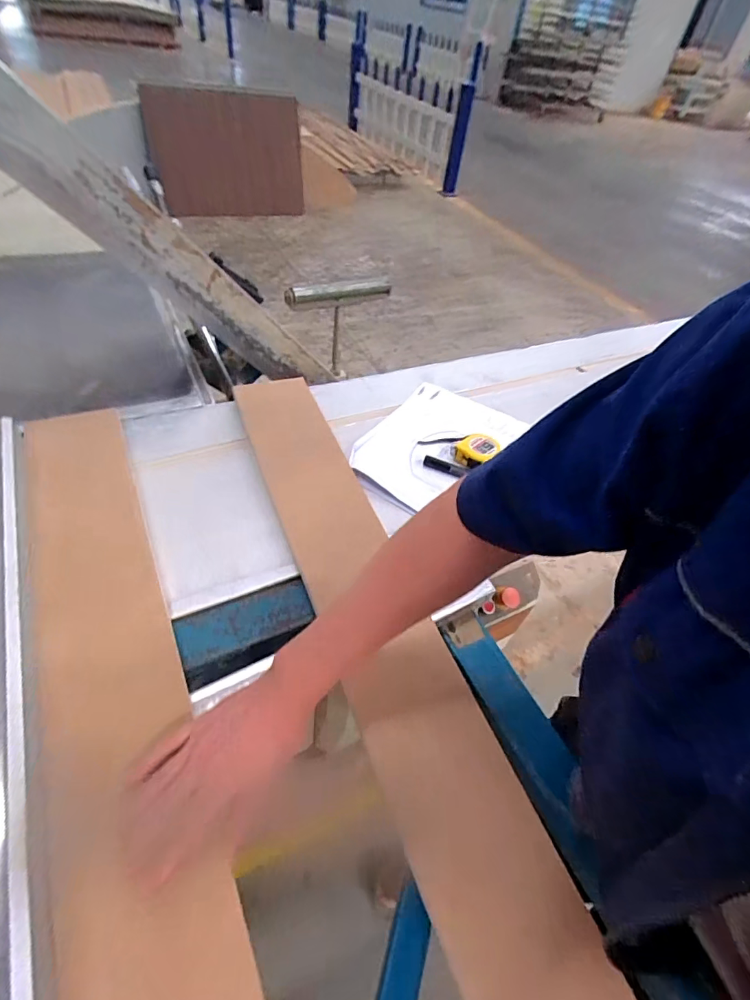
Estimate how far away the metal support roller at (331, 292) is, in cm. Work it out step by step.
Opposite edges: (284, 299), (392, 287)
Physical span ≈ 27.1 cm
Span in pixels = √((392 − 284)² + (299 − 287)²) = 109 px
Focal length ≈ 470 px
Depth = focal length × physical span / span in pixels = 470 × 27.1 / 109 = 116.9 cm
